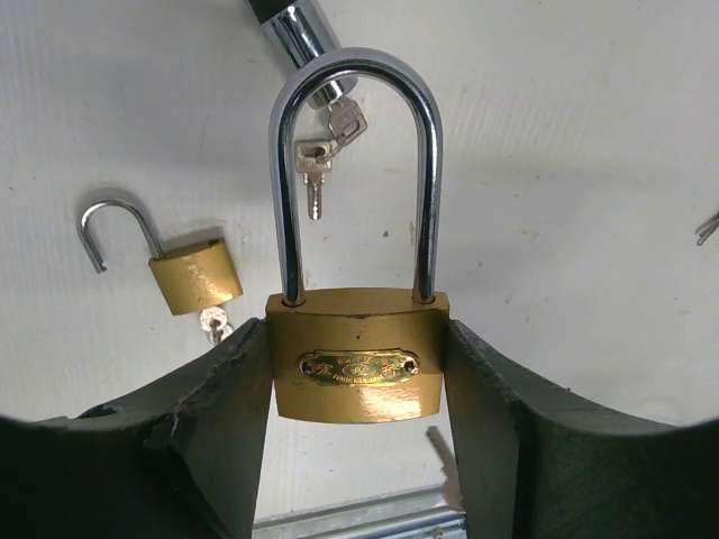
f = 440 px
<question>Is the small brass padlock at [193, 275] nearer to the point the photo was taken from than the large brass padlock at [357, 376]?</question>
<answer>No.</answer>
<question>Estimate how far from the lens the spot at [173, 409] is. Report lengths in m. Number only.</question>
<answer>0.073</answer>
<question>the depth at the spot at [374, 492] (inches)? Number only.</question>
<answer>14.2</answer>
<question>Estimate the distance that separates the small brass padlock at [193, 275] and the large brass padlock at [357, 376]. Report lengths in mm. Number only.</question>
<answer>112</answer>
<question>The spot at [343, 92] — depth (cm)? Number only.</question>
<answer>18.6</answer>
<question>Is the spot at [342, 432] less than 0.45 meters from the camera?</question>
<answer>Yes.</answer>
